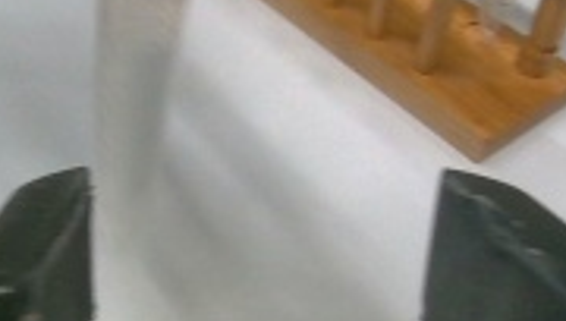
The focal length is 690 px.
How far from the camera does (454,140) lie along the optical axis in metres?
0.297

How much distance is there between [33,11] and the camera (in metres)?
0.341

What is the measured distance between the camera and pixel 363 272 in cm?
25.3

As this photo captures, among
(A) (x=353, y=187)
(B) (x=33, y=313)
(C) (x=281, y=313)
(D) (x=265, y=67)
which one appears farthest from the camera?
(D) (x=265, y=67)

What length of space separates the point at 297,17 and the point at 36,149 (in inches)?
5.66

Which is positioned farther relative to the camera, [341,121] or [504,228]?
[341,121]

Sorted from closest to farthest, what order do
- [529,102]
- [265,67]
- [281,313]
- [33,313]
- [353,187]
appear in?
1. [33,313]
2. [281,313]
3. [353,187]
4. [529,102]
5. [265,67]

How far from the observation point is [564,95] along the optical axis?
31.1 cm

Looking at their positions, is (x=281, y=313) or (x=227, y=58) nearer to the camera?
(x=281, y=313)

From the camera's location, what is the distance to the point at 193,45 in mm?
332

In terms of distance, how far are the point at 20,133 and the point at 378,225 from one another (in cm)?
15.4

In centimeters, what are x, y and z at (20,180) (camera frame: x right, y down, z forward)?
(-10.6, 0.8, 26.5)

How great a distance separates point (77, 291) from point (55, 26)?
0.276 meters

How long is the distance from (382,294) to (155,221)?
0.087 metres

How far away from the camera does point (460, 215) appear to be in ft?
0.306

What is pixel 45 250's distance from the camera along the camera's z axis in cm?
7.5

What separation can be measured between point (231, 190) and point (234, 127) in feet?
0.116

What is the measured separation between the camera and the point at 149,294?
237mm

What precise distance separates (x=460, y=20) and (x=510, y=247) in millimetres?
271

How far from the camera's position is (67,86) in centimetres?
30.5

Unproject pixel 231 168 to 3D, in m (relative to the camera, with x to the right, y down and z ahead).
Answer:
(-0.022, 0.003, 0.281)

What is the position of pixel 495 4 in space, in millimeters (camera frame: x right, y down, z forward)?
(90, -67, 312)

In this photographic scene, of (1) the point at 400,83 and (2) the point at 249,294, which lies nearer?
(2) the point at 249,294
